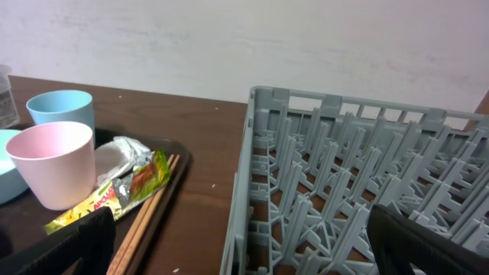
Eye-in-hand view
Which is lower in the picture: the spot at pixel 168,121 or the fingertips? the fingertips
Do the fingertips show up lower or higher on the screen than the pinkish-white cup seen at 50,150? lower
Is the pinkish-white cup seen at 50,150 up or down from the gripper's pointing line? down
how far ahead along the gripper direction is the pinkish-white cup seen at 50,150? 18.4 cm
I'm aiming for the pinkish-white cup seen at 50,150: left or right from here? left
